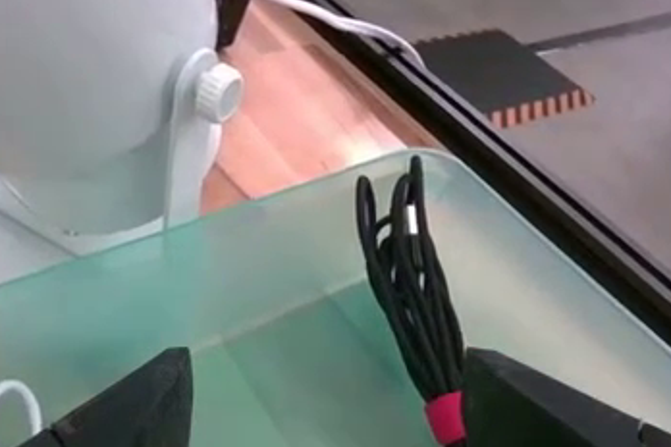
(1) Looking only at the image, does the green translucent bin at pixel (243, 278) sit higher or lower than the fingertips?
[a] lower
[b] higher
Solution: b
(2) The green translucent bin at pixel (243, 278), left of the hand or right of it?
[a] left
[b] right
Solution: a
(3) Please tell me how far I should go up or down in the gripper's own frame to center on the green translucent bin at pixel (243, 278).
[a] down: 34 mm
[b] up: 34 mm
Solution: a
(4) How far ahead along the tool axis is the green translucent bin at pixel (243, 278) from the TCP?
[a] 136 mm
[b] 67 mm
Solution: a
